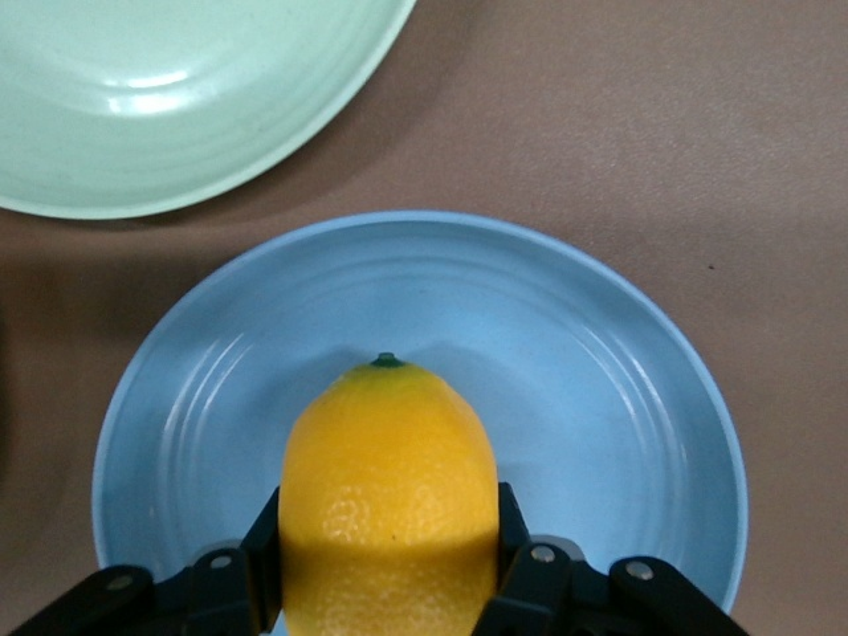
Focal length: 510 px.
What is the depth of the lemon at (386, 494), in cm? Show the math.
Physical size ≈ 5.3 cm
Edges: (280, 494), (496, 494)
Size in pixels = 496 - 280 = 216 px
Depth = focal length · physical size / size in pixels = 510 · 5.3 / 216 = 12.5 cm
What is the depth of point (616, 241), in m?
0.160
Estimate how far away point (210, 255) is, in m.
0.162
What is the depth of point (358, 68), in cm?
12.9
